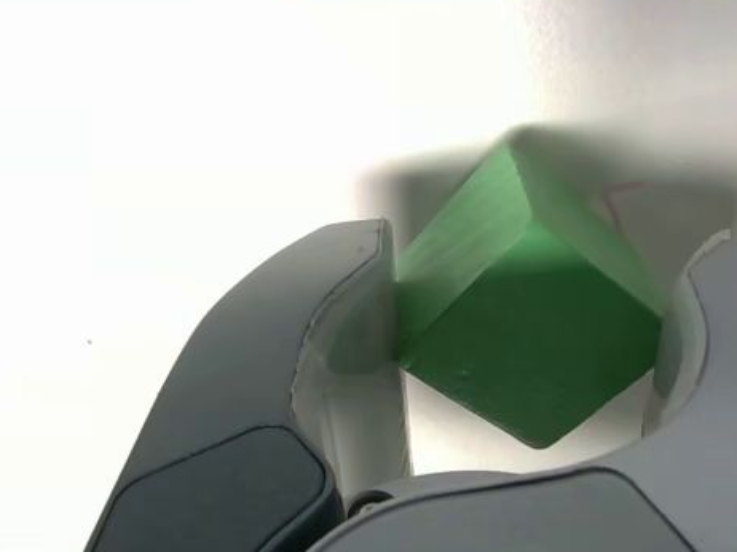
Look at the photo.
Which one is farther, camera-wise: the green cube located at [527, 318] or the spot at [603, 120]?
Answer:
The spot at [603, 120].
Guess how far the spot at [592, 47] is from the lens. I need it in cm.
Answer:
13.4 centimeters.
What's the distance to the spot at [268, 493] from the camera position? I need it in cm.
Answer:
6.8 centimeters.
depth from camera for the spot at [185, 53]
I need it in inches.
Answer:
6.1 inches.
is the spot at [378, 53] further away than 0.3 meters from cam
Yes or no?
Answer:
No.
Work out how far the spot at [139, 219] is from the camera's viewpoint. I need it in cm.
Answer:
18.4 centimeters.
